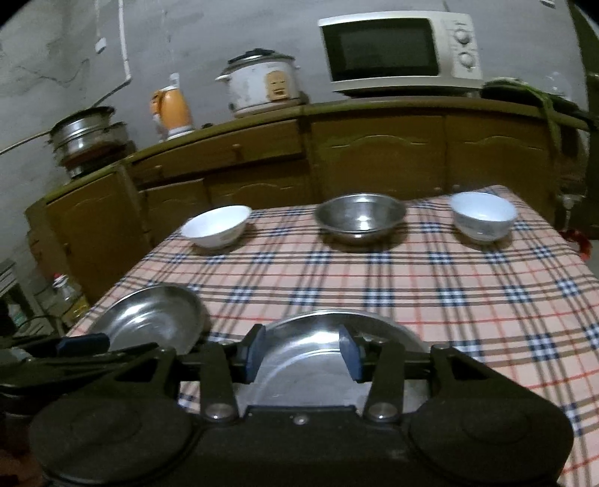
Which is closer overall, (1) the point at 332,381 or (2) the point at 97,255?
(1) the point at 332,381

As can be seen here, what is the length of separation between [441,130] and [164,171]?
0.93 m

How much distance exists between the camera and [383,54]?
60.6 centimetres

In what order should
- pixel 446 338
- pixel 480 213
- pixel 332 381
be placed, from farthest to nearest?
1. pixel 480 213
2. pixel 446 338
3. pixel 332 381

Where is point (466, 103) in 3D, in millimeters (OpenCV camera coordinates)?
(433, -415, 545)

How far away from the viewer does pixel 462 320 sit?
11.25 inches

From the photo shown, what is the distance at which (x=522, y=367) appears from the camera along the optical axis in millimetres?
206

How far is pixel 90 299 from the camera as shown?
1055 millimetres

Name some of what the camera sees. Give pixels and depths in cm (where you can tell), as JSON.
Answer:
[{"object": "steel bowl", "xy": [359, 215], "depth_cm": 53.6}, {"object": "small white bowl", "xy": [483, 215]}]

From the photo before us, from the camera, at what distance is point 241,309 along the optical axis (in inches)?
15.13

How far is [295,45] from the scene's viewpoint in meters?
0.97

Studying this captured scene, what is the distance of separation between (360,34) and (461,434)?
0.89 m

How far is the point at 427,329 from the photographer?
289 millimetres

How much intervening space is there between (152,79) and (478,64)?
1602mm

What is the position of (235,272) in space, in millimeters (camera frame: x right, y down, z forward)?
(-113, 16, 473)

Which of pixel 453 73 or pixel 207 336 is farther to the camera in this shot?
pixel 453 73

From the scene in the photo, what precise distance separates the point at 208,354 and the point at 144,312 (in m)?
0.40

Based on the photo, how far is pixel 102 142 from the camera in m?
0.92
